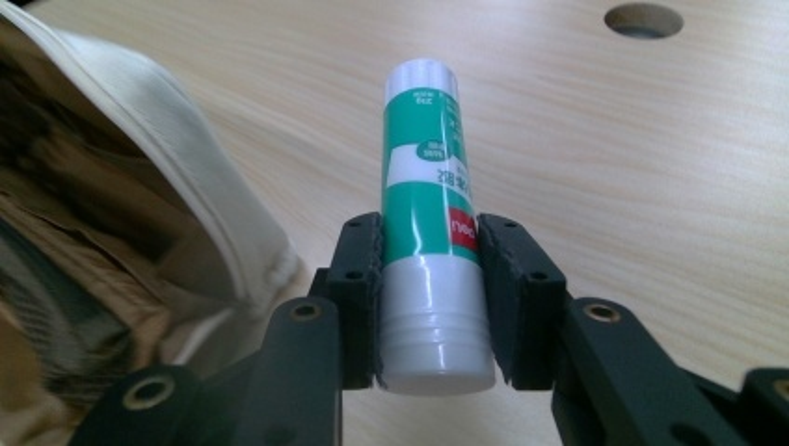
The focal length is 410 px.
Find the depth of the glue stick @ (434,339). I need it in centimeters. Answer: 8.1
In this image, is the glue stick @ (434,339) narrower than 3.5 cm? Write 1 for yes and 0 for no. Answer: 1
